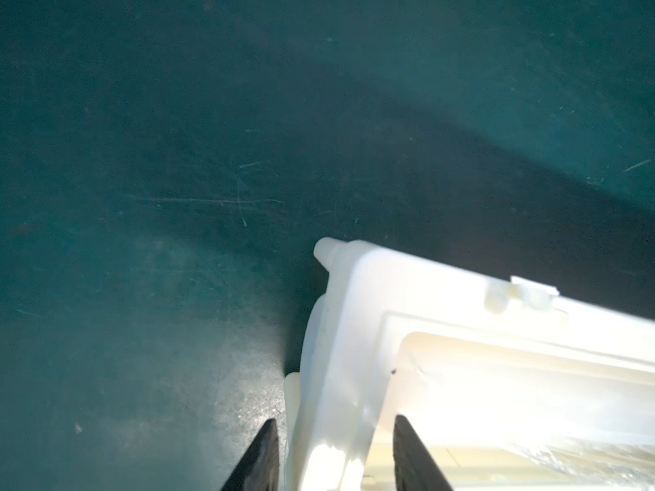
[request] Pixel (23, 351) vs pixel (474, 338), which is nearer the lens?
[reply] Looking at pixel (23, 351) and pixel (474, 338), what sits nearer the lens is pixel (474, 338).
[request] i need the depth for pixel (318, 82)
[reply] Seen from the camera, pixel (318, 82) lies at a depth of 137 mm.
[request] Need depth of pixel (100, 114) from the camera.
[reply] Pixel (100, 114) appears at a camera distance of 123 mm.
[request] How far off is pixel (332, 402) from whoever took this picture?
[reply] The depth of pixel (332, 402) is 74 mm.
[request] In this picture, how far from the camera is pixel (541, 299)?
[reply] The z-distance from the camera to pixel (541, 299) is 83 mm.
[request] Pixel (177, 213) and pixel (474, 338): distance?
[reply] The actual distance between pixel (177, 213) and pixel (474, 338) is close to 134 mm.
